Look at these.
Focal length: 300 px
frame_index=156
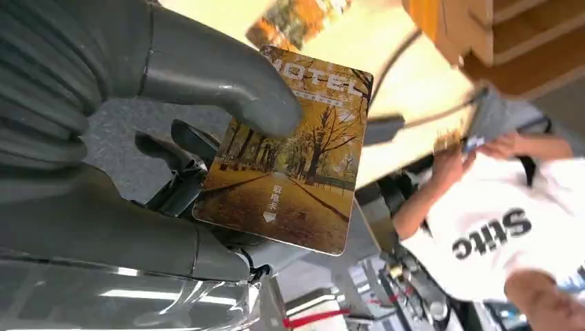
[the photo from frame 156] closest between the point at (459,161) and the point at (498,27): The point at (498,27).
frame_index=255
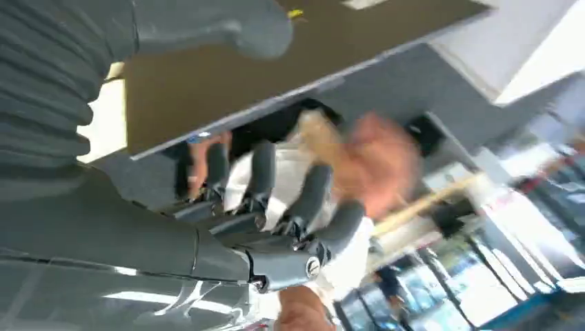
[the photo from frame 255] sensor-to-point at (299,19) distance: 33.4 centimeters.
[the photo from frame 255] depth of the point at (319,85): 25.8 centimeters.
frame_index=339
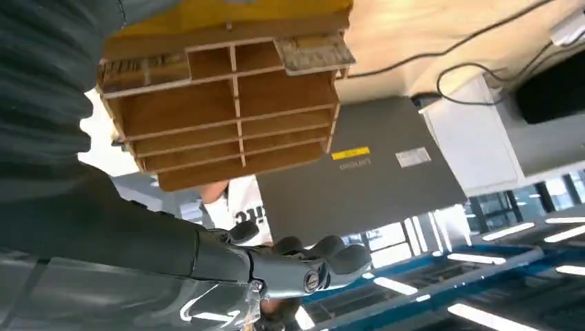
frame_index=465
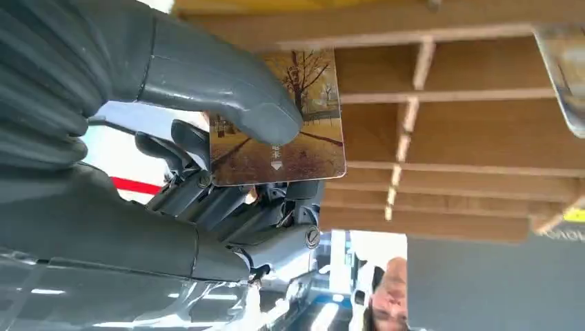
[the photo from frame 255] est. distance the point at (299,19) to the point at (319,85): 12.3 centimeters.
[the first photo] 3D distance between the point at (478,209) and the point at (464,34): 75.0 centimeters.
